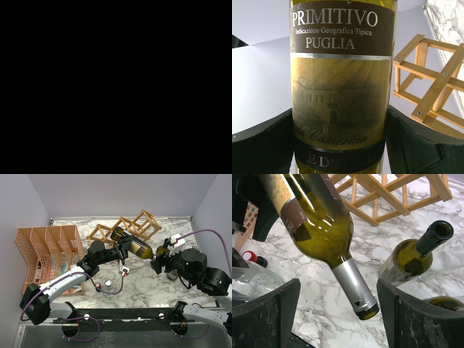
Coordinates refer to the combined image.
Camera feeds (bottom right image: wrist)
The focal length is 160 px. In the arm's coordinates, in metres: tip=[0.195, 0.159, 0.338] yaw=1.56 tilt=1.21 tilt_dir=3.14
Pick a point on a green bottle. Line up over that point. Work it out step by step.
Green bottle: pixel (407, 257)
Where the gripper would land: (340, 287)
Offset right in the image: about 0.115 m
Offset up in the image: about 0.069 m
Image right, in the arm's axes = (cos(yaw), sin(yaw)) = (cos(1.56), sin(1.56)) = (0.011, 1.000)
Image up, in the arm's axes = (-sin(yaw), cos(yaw)) = (-1.000, 0.011)
Move = offset right * image right + offset up * image up = 0.115 * (0.011, 1.000) + 0.069 * (-1.000, 0.011) = (-0.068, 0.116) m
New position = tip + move = (0.195, 0.159) + (-0.068, 0.116) = (0.127, 0.275) m
Distance to move = sqrt((-0.068)^2 + 0.116^2) = 0.134 m
Lined up to begin with (within 0.02 m)? 0.134 >= 0.02, so no
